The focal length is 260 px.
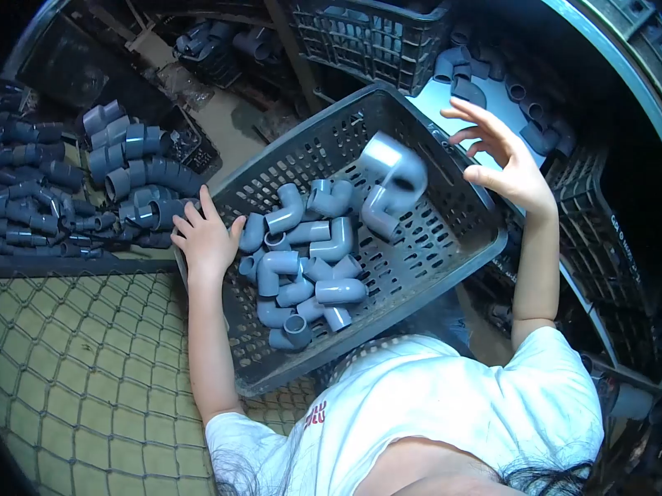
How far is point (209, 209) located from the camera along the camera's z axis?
0.374 metres

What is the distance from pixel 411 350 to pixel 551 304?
0.780ft

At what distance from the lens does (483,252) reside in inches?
10.70

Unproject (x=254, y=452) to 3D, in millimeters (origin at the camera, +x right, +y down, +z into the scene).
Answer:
(-93, 231, 211)

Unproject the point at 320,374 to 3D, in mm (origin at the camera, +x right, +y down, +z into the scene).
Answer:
(-25, 265, 489)

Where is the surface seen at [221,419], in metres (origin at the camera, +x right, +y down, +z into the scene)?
(-0.148, 0.223, 0.258)

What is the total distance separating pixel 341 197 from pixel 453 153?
22.7 centimetres

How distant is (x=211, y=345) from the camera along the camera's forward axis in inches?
11.92

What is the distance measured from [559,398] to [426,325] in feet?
1.079

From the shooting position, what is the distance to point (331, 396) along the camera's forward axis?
289 mm

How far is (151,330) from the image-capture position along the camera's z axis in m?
0.479

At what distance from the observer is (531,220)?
0.230 meters

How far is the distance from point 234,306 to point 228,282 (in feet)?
0.186

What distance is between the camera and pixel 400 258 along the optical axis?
1.539ft

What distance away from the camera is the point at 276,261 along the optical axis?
44.0cm

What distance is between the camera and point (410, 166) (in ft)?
0.854

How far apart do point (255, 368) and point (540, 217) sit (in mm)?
466

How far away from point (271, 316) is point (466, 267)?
14.09 inches
